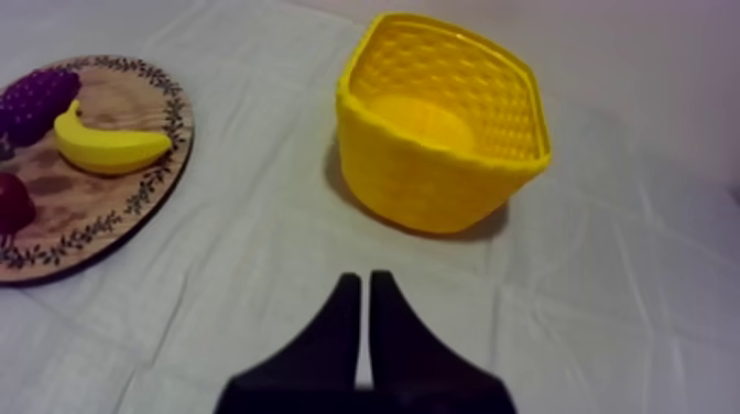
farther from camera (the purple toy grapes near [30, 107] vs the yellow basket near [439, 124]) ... The yellow basket
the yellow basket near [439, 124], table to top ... 0.107 m
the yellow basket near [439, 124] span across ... 0.162 m
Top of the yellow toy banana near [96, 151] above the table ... 0.038 m
